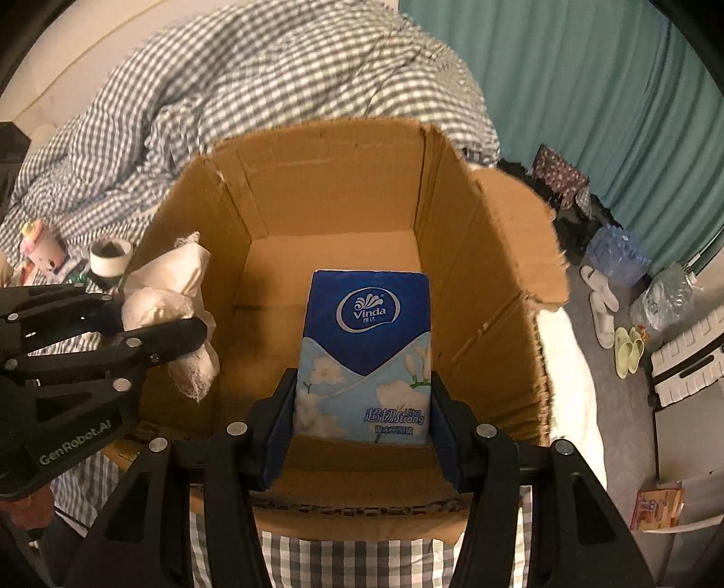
In terms of distance from the camera, does point [321, 450] exceed point [365, 439]?
Answer:
Yes.
which one closer to camera, point [382, 338] or point [365, 520]?
Answer:
Point [365, 520].
Estimate the distance from the camera to point [199, 199]. Answer in centimeters.
Answer:
~22.3 centimetres.
